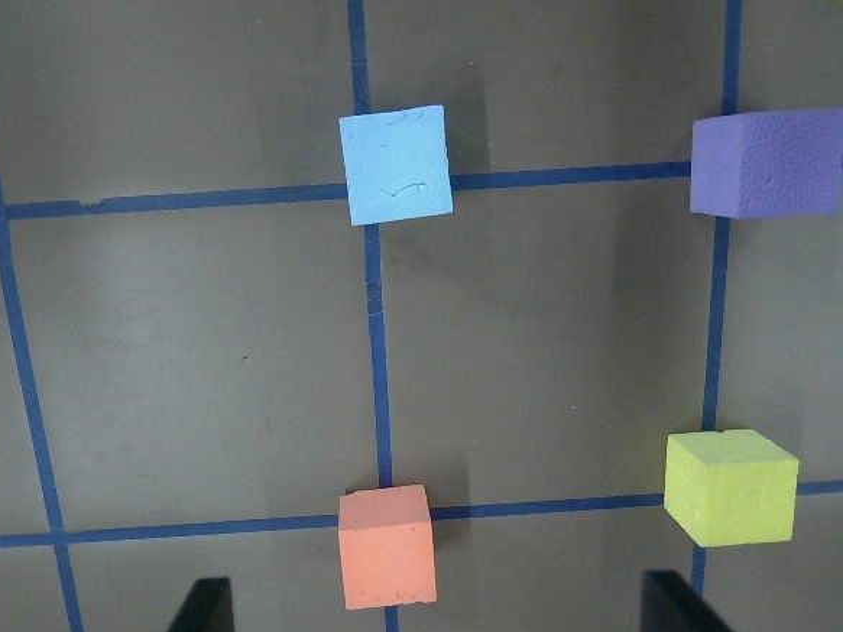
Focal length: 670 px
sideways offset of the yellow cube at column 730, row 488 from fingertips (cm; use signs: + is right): 21
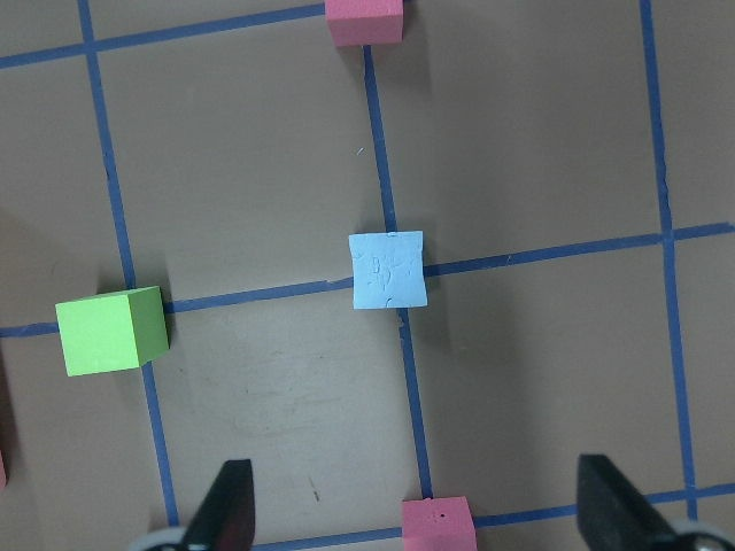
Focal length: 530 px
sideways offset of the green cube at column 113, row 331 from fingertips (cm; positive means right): -22
